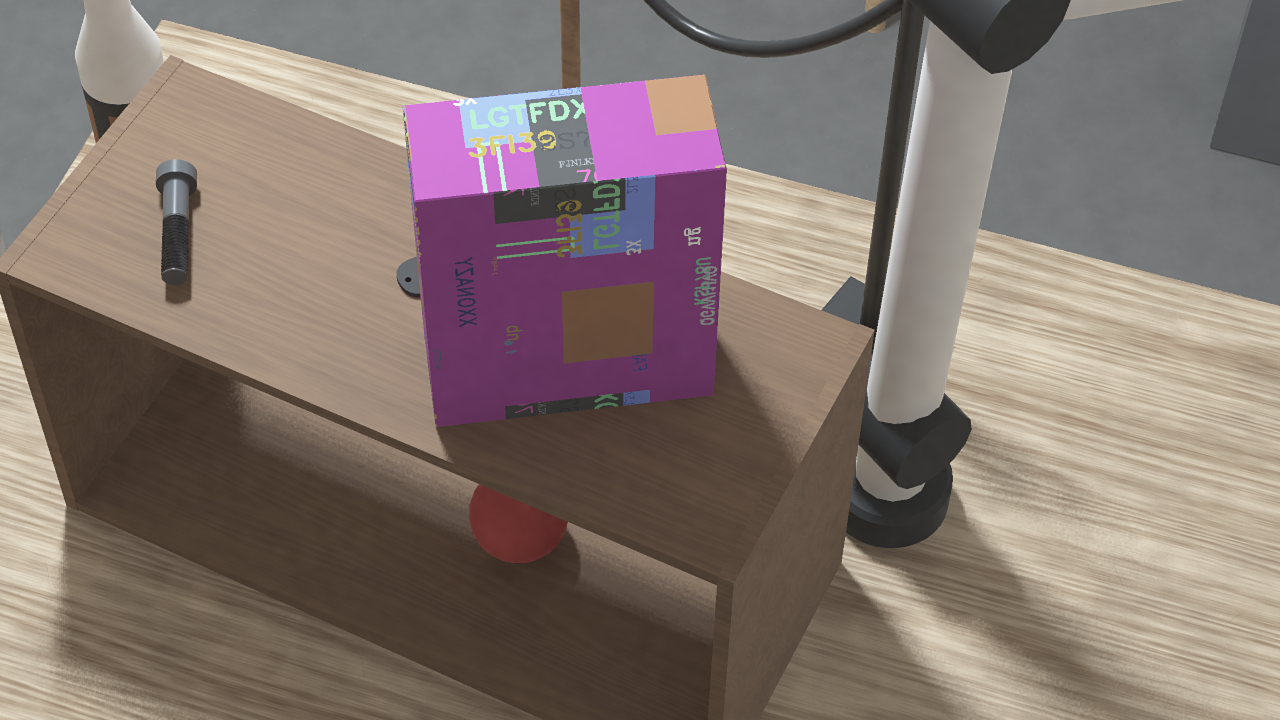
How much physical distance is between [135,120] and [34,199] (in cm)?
152.1

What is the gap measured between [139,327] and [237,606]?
262mm

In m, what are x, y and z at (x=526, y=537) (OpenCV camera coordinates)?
(-0.074, 0.115, 1.632)

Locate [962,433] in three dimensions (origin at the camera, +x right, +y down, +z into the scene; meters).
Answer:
(0.209, 0.048, 1.632)

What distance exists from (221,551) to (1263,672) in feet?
2.27

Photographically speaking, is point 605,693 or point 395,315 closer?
point 395,315

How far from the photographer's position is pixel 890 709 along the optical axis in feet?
5.32

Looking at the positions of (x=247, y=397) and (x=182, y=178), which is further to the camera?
(x=247, y=397)

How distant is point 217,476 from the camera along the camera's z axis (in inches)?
67.44

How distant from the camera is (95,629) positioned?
165.1cm

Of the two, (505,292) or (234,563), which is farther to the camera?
(234,563)

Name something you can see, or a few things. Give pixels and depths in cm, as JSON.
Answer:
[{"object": "box", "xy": [568, 247], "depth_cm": 132.4}]

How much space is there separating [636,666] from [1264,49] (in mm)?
1616

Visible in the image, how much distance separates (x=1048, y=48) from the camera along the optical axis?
3.21 m

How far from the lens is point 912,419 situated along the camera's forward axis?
1602 millimetres

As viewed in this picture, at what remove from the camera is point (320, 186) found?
5.064ft

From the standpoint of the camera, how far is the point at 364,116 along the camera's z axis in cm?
192.4

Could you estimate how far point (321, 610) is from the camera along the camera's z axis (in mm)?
1651
